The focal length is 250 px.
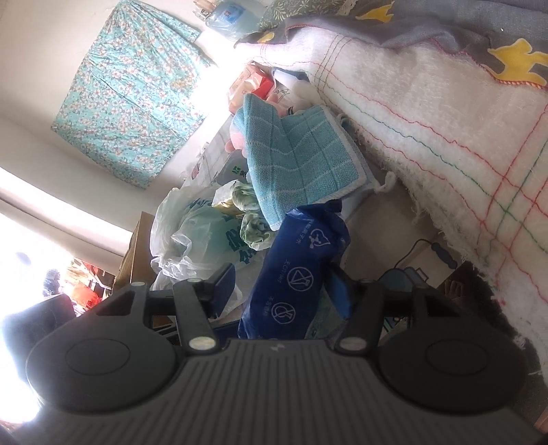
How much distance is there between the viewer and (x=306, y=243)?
0.125 metres

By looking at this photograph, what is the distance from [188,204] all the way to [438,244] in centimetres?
33.5

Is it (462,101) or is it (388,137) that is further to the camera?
(388,137)

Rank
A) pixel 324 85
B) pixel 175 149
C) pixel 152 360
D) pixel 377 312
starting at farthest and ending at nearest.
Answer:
pixel 175 149, pixel 324 85, pixel 377 312, pixel 152 360

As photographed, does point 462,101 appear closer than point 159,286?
Yes

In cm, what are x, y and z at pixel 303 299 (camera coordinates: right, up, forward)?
(1.2, -4.5, 12.0)

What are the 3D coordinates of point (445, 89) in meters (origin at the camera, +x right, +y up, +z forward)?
(0.122, 0.086, 0.143)

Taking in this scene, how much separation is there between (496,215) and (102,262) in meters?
2.189

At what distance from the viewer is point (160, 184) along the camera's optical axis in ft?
7.089

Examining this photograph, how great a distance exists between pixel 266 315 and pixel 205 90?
2023mm

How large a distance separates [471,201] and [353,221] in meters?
0.123

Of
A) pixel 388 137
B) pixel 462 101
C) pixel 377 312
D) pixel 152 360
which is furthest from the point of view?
pixel 388 137

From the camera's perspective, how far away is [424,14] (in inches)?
7.23

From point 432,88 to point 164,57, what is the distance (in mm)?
2005

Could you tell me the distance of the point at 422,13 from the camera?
0.610ft

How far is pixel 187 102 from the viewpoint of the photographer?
1.822 meters

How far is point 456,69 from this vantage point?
0.142 metres

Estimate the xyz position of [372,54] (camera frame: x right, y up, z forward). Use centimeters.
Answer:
(9.4, 15.3, 21.1)

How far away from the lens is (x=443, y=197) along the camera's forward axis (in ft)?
0.432

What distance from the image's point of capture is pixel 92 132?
1.691m

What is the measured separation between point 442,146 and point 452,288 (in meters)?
0.095

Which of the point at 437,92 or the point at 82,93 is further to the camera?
the point at 82,93

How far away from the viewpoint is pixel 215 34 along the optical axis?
5.128 feet
